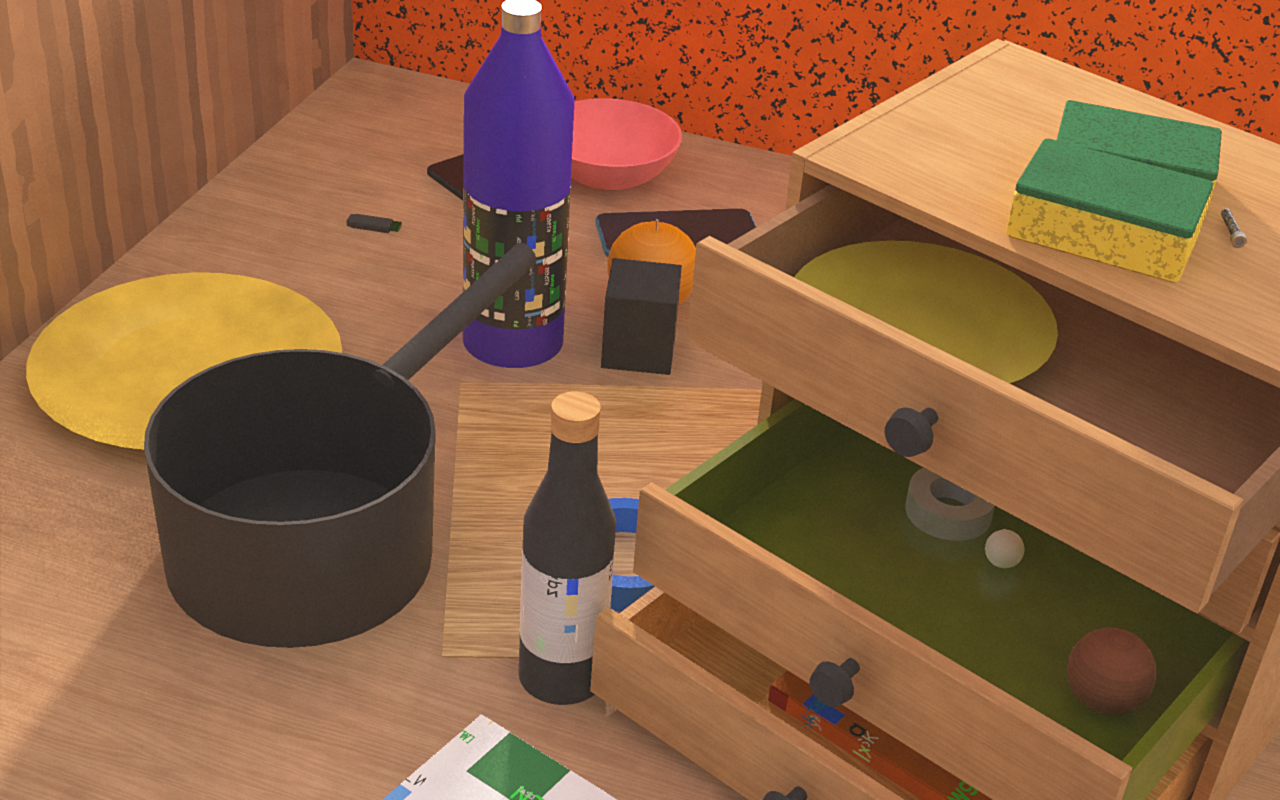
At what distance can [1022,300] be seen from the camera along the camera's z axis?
1.118 metres

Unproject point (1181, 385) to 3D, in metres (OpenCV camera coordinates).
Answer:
(0.331, -0.009, 1.081)

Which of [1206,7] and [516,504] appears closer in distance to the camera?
[516,504]

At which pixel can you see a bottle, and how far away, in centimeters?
(566, 559), 111.9 centimeters

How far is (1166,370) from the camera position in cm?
109.3

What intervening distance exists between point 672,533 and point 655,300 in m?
0.390

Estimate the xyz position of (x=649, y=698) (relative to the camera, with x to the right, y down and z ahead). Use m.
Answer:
(0.006, 0.194, 1.151)

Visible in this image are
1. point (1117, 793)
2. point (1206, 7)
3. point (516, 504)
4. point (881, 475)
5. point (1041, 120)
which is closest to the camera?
point (1117, 793)

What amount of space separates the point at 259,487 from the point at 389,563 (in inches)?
7.22

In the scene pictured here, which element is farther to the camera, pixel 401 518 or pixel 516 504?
pixel 516 504

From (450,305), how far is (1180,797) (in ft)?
2.063

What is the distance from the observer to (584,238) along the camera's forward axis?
1.686 m

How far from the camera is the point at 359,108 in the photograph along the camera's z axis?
186.7 cm

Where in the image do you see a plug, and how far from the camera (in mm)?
(373, 223), 1668 mm

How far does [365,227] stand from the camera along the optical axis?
5.475ft

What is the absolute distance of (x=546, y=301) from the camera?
1480mm

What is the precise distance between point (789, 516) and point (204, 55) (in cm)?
78.5

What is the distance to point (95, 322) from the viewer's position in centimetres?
150.4

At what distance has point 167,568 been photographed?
1246mm
